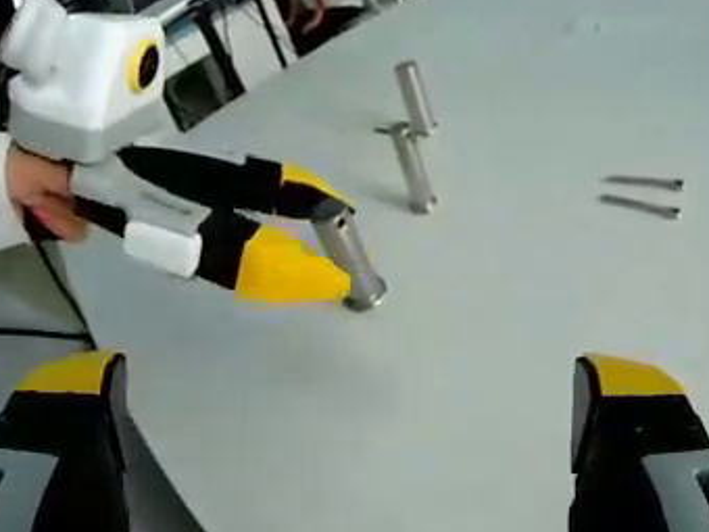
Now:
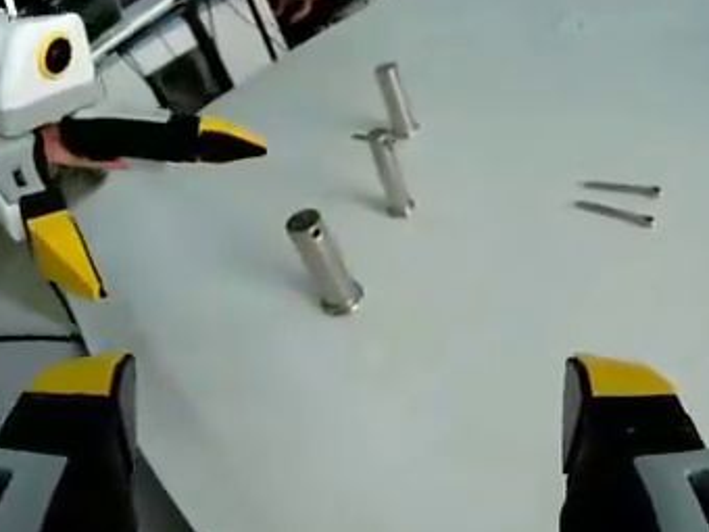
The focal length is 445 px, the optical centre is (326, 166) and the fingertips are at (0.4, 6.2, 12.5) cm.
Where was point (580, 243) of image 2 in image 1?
[604, 237]
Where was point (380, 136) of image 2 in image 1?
[403, 130]
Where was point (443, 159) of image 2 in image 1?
[462, 158]
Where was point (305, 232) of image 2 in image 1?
[329, 222]
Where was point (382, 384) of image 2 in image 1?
[405, 380]
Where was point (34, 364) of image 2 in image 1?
[27, 361]
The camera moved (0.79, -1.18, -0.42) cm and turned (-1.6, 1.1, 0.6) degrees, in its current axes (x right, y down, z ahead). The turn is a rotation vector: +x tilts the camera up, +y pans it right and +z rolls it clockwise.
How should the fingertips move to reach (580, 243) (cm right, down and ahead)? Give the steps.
Same point in image 1: (604, 237)
Lens distortion: noticeable, but triangulation still works here
Corrected for the turn = (604, 237) rotated by (1.6, -1.1, -0.6) degrees = (592, 221)
Parallax in y = 221 − 243 = -22 px
Pixels from centre = 221 − 166 = 55 px
Depth = (focal length × move down − pixels from centre × move ahead) ÷ parallax = (445 × (-1.18) − 55 × (-0.42)) ÷ (-22) = (-525.1 − (-23.1)) ÷ (-22) = -502 ÷ (-22) = 22.8 cm
Right of the camera ≈ 14.9 cm
Down from the camera ≈ 4.5 cm
From the fingertips = (right, down, depth) − fingertips = (14.9, 4.5, 22.8) − (0.4, 6.2, 12.5) = (14.5, -1.7, 10.3) cm
Between the fingers? no
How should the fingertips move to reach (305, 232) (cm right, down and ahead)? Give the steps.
Same point in image 1: (329, 222)
Lens distortion: small
Corrected for the turn = (329, 222) rotated by (1.6, -1.1, -0.6) degrees = (321, 209)
Parallax in y = 209 − 232 = -23 px
Pixels from centre = 209 − 166 = 43 px
Depth = (focal length × move down − pixels from centre × move ahead) ÷ parallax = (445 × (-1.18) − 43 × (-0.42)) ÷ (-23) = (-525.1 − (-18.06)) ÷ (-23) = -507.04 ÷ (-23) = 22.0 cm
Right of the camera = (x − centre x) × depth ÷ focal length = (305 − 326) × 22.0 ÷ 445 = -1.0 cm
Down from the camera = (y − centre y) × depth ÷ focal length = (232 − 166) × 22.0 ÷ 445 = 3.3 cm
From the fingertips = (right, down, depth) − fingertips = (-1.0, 3.3, 22.0) − (0.4, 6.2, 12.5) = (-1.4, -2.9, 9.5) cm
Between the fingers? no
